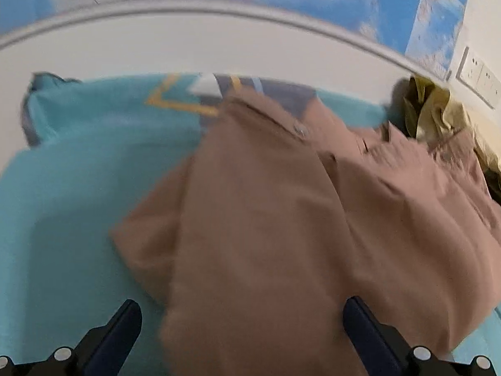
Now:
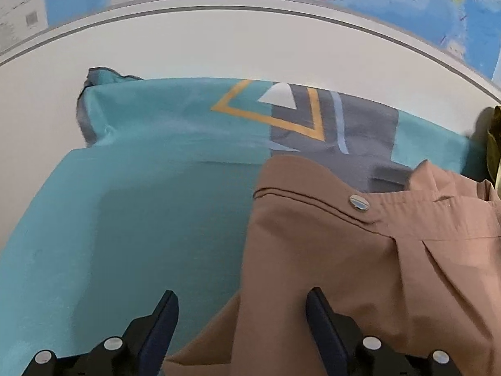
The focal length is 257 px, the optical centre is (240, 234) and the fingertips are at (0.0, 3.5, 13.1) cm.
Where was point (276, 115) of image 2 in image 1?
[204, 104]
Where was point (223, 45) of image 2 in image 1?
[155, 45]
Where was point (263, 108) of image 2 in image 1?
[192, 98]
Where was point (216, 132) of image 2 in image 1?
[151, 123]
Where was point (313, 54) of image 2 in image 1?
[235, 47]
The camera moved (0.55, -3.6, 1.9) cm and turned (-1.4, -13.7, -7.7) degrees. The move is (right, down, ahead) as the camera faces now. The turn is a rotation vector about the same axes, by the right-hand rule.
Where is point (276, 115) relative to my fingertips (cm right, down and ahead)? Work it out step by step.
Same point in image 1: (204, 104)
Lens distortion: too large to triangulate
Depth ≈ 27.1 cm
Right of the camera ≈ 4.1 cm
Down from the camera ≈ -13.7 cm
From the fingertips = (right, down, depth) - fingertips = (4.1, -13.7, 27.1) - (0.0, 3.5, 13.1) = (4.1, -17.2, 14.0) cm
Is that point where the fingertips would close? no
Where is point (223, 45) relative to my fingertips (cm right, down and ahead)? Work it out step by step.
Same point in image 1: (155, 45)
Lens distortion: too large to triangulate
Depth ≈ 22.7 cm
Right of the camera ≈ -1.9 cm
Down from the camera ≈ -20.8 cm
From the fingertips = (right, down, depth) - fingertips = (-1.9, -20.8, 22.7) - (0.0, 3.5, 13.1) = (-1.9, -24.3, 9.6) cm
Is that point where the fingertips would close? no
